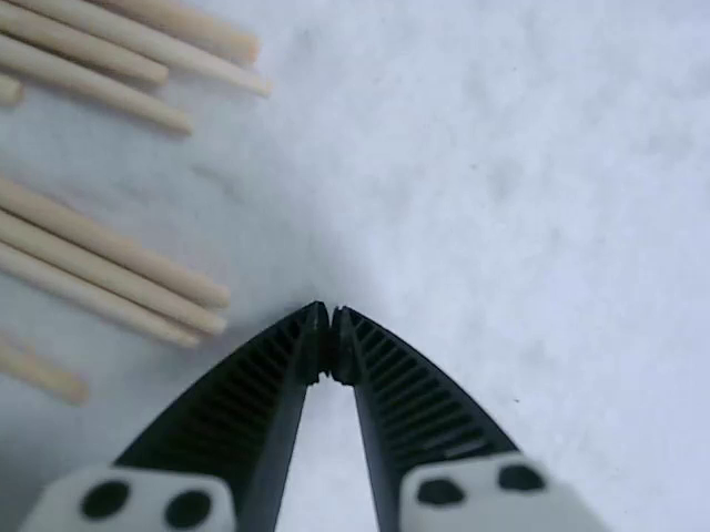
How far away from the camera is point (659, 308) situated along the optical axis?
0.167m

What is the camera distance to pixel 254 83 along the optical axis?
0.447ft

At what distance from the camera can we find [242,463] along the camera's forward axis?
0.277 ft

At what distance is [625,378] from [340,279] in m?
0.101

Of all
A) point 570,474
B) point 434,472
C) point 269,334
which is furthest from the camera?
point 570,474

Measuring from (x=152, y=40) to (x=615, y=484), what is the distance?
19.5 centimetres

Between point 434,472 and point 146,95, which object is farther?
point 146,95

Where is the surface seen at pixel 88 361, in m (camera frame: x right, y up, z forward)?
(-0.074, -0.026, 0.134)

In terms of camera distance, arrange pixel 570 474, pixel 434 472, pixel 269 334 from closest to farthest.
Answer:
pixel 434 472, pixel 269 334, pixel 570 474

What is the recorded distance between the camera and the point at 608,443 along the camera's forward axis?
0.167 metres

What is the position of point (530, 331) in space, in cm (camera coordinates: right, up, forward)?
(5.2, -2.1, 15.9)

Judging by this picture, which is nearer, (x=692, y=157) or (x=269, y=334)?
(x=269, y=334)

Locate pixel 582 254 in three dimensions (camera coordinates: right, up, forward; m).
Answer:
(0.069, 0.004, 0.160)

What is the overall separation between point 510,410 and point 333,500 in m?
0.062

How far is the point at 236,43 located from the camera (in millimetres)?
133

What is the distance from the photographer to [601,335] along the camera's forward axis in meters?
0.163

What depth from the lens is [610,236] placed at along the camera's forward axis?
162 mm

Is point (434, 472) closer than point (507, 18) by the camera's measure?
Yes

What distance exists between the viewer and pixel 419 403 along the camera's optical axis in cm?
9.8

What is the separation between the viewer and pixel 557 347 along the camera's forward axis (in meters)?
0.161

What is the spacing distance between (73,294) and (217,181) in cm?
4.6

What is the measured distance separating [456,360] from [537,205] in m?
0.055

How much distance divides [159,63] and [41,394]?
0.302 feet
